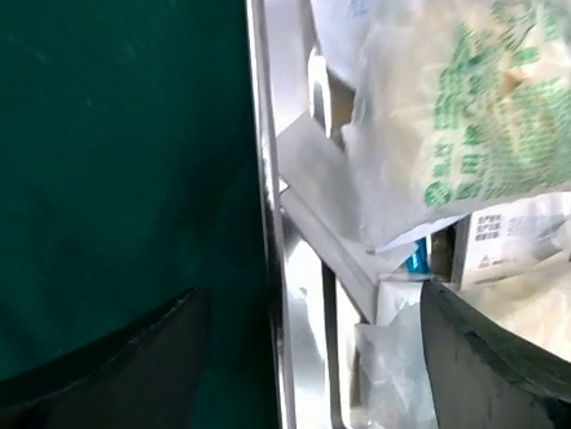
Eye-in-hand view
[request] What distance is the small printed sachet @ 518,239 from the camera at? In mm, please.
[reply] I'd estimate 188 mm.
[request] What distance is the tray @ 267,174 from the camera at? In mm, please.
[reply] I'd estimate 156 mm.
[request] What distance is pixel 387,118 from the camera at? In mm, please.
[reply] I'd estimate 172 mm.
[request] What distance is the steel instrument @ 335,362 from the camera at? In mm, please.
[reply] I'd estimate 215 mm.
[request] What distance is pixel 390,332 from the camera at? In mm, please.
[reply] I'd estimate 188 mm.
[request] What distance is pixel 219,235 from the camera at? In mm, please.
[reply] I'd estimate 196 mm.
